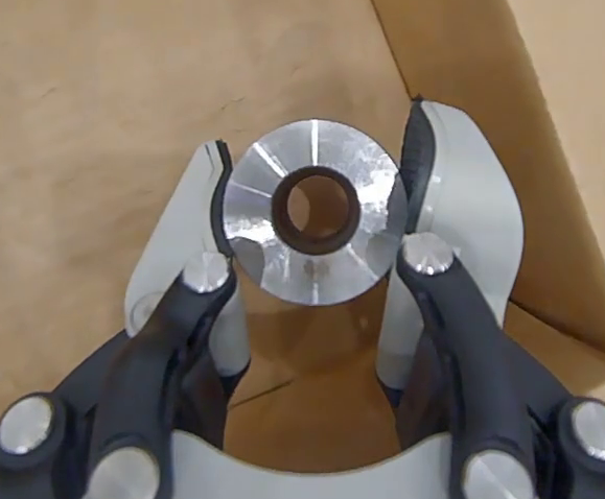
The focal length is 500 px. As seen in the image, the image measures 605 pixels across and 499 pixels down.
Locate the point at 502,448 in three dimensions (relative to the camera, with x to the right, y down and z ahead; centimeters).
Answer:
(2.5, 2.5, 6.6)

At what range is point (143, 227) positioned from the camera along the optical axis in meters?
0.17

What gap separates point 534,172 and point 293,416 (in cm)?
9.8

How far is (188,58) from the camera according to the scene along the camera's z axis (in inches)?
6.11

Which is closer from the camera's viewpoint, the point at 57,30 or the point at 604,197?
the point at 604,197

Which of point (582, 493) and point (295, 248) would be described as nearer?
point (582, 493)

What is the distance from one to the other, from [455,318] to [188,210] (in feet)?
0.19

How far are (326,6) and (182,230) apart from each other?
0.314 ft

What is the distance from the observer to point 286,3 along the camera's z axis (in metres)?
0.15

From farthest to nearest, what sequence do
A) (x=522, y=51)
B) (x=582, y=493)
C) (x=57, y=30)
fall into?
(x=57, y=30)
(x=522, y=51)
(x=582, y=493)

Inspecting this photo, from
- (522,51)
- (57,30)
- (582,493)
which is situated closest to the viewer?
(582,493)

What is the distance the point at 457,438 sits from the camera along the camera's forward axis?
0.223 feet

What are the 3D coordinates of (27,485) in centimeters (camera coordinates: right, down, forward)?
(-3.6, 3.0, 7.2)

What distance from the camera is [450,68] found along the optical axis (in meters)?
0.13

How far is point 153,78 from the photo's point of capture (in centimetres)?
15.6

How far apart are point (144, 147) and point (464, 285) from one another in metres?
0.12

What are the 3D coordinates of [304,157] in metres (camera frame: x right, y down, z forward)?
(0.000, -0.021, 0.112)

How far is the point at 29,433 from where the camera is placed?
7.6 cm

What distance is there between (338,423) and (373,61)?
111 millimetres

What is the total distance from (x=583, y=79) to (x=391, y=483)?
0.09 metres

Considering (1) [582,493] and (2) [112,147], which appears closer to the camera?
(1) [582,493]

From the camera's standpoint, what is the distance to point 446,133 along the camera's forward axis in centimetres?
10.4

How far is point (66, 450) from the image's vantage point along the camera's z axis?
0.08m
